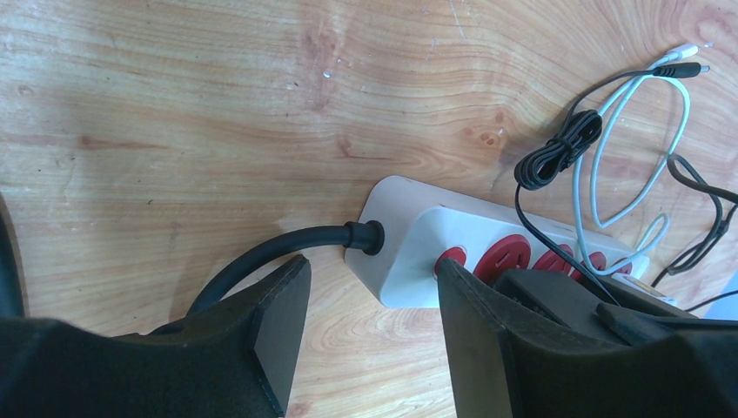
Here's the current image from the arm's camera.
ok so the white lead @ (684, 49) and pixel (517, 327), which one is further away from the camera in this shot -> The white lead @ (684, 49).
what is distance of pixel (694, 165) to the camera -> Approx. 12.4 inches.
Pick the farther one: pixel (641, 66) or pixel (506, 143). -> Pixel (641, 66).
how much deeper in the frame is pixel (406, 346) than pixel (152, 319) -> Approx. 3.5 inches.
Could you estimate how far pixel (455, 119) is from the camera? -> Approx. 6.3 inches.
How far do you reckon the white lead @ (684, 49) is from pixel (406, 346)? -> Approx. 9.3 inches.
